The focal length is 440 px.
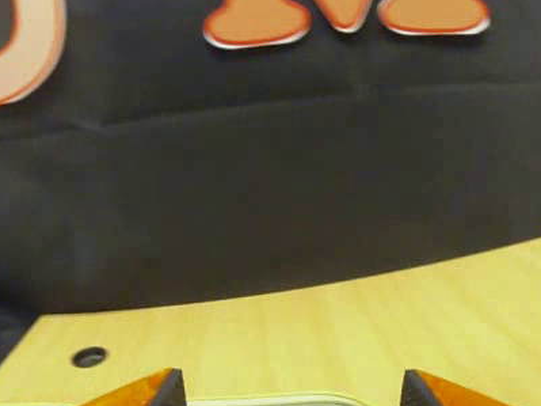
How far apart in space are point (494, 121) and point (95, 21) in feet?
1.957

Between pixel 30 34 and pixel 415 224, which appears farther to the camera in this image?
pixel 415 224

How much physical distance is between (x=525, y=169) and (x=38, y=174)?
2.511 ft

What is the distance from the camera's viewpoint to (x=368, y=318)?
1.941 feet

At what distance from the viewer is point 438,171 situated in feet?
2.046

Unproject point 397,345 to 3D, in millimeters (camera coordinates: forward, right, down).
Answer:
(521, 164, 212)

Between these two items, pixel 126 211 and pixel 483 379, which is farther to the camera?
pixel 126 211

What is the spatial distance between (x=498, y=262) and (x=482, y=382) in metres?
0.324

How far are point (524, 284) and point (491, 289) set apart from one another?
6.0 centimetres

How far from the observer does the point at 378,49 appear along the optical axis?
547 millimetres

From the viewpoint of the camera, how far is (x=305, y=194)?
2.033 feet

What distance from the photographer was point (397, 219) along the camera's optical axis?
653mm

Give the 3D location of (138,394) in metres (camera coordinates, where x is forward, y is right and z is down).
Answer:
(0.136, -0.047, 0.077)

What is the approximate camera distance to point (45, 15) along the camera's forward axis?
449 millimetres

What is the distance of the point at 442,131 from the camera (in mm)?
597

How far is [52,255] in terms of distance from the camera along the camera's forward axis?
61.0 centimetres

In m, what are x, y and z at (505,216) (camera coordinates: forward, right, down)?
(0.676, 0.407, 0.029)

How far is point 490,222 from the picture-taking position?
2.213ft

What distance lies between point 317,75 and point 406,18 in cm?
15.6

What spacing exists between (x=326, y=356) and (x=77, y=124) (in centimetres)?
47.2

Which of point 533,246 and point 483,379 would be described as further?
point 533,246
